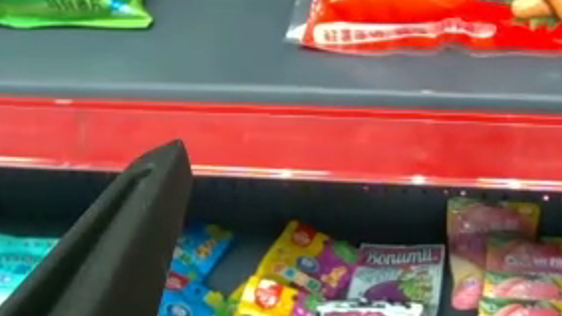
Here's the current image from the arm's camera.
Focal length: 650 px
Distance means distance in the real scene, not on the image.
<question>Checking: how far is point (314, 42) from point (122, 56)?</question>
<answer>113 millimetres.</answer>
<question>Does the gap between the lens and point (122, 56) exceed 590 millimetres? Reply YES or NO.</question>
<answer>NO.</answer>
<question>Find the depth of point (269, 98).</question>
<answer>351 millimetres.</answer>
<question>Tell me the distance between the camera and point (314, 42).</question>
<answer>384 millimetres.</answer>
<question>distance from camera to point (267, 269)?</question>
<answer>756 millimetres.</answer>
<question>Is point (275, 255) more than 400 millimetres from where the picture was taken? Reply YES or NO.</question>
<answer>YES.</answer>
